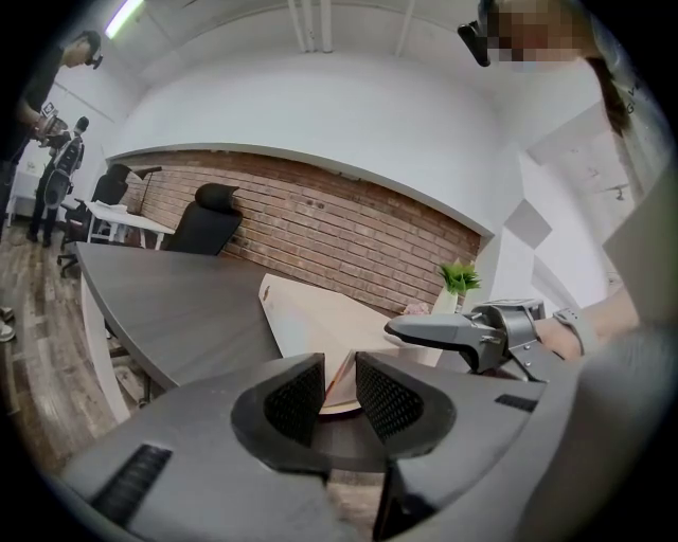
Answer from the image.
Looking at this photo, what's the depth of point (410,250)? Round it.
Around 92 cm

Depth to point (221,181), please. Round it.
Around 90 cm

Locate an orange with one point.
No orange in view, so I can't say.

